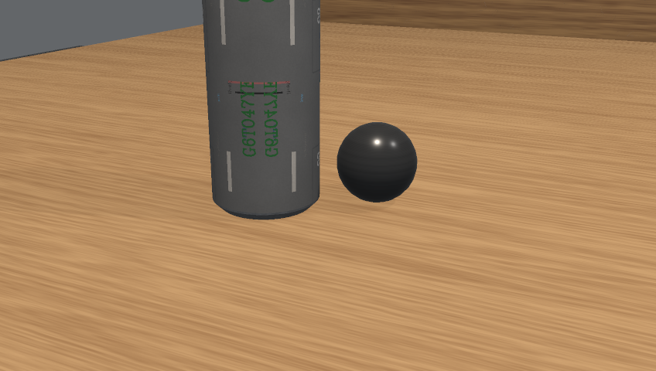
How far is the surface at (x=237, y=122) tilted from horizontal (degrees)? 90
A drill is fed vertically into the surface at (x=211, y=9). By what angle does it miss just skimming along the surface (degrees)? 0
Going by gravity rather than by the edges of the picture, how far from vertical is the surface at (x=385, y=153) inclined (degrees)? 29
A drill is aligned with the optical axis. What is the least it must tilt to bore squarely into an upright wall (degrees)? 20
